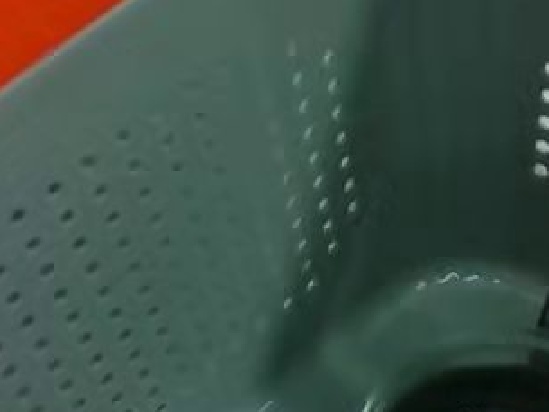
Comparing pixel x=369, y=303 and pixel x=504, y=49, the smaller distance from the camera belongs to pixel x=504, y=49.
The direct distance between pixel x=107, y=306 and pixel x=474, y=89 works out to 12 cm.
The distance between the lens and pixel x=323, y=220 is 32 cm.
Between pixel x=391, y=144 and pixel x=18, y=337, the one that comes first in depth is pixel x=18, y=337.
The z-distance from the camera to pixel x=107, y=306 is 27 cm.
As far as I can tell, pixel x=474, y=89 is 31 cm from the camera.
